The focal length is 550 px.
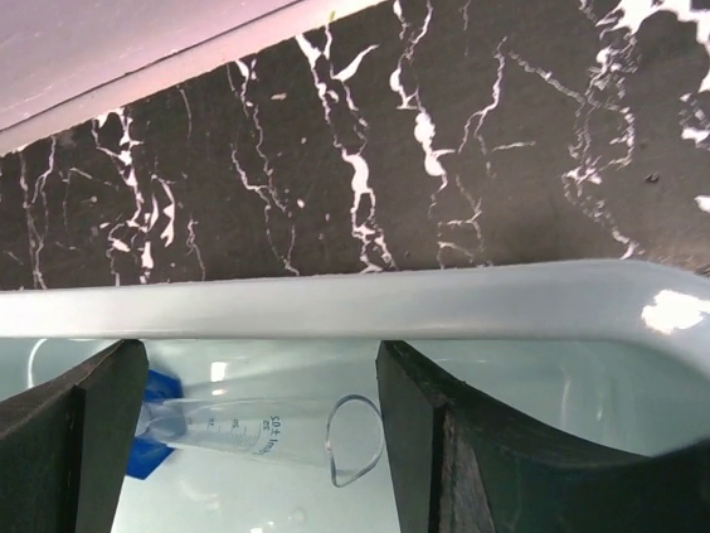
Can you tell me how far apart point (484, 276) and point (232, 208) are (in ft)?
0.622

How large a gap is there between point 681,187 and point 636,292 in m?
0.143

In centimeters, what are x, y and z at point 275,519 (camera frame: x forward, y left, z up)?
(25.4, 3.8, -12.1)

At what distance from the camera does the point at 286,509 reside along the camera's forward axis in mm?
252

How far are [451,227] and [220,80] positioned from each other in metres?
0.140

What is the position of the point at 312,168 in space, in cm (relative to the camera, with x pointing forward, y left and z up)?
(26.0, 2.1, 4.6)

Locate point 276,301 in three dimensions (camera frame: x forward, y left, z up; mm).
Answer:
(114, 17, -7)

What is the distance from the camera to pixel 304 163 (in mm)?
261

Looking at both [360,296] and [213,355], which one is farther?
[213,355]

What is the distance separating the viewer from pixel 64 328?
127 mm

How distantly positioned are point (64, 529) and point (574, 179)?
8.28 inches

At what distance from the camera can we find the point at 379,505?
0.240 metres

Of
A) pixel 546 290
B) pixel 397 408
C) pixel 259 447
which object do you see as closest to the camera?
pixel 546 290

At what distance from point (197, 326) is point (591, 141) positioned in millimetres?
177

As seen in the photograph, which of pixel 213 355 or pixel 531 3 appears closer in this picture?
pixel 531 3

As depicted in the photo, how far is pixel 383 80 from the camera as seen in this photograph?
0.251 m

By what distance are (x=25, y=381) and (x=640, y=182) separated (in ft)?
0.951

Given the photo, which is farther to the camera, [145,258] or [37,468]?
[145,258]

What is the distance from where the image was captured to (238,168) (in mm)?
271

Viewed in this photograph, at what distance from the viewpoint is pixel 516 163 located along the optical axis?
0.234 meters

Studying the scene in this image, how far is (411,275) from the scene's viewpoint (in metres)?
0.109

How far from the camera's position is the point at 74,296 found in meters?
0.128

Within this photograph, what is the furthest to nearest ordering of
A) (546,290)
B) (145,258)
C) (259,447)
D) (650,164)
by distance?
(145,258)
(259,447)
(650,164)
(546,290)
